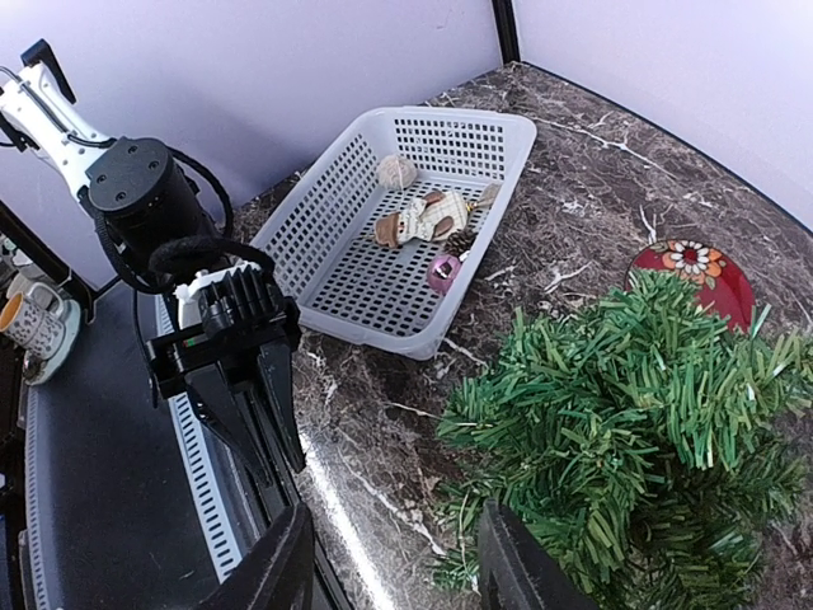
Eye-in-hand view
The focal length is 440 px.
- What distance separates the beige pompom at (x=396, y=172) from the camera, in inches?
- 23.3 inches
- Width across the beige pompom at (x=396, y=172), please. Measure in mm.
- 56 millimeters
